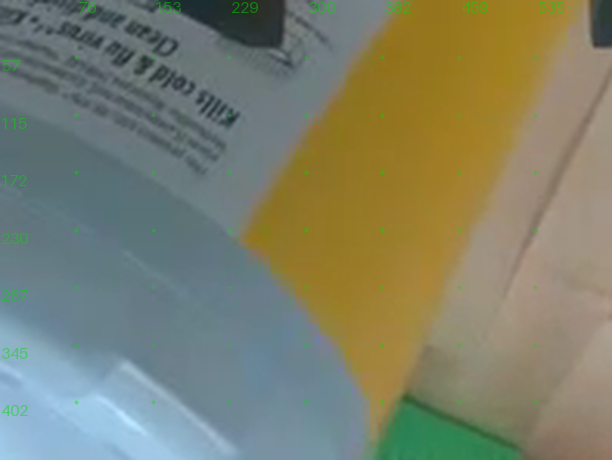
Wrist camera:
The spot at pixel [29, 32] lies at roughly 15.6 centimeters from the camera.
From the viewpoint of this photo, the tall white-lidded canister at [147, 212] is 14.2 centimeters away.
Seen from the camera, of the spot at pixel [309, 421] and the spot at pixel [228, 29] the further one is the spot at pixel [309, 421].
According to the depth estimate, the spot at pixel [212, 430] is 13.7 centimeters from the camera.
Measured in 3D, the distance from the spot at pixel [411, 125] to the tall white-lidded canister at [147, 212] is 5.2 centimeters.
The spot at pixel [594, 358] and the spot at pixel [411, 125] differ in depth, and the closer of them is the spot at pixel [411, 125].
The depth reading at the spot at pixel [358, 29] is 16.9 centimeters.
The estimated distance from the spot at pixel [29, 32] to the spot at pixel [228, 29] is 6.2 centimeters.
